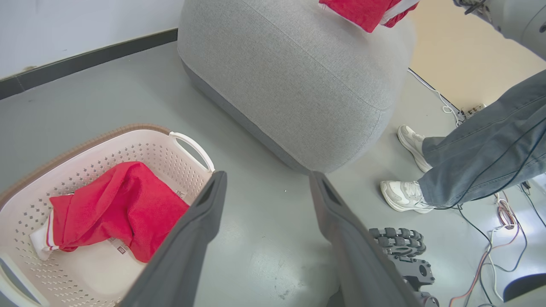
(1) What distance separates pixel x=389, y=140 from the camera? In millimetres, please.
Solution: 987
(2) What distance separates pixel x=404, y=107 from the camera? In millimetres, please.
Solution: 1235
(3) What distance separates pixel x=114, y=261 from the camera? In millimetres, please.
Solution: 374
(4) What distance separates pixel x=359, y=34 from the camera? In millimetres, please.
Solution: 468
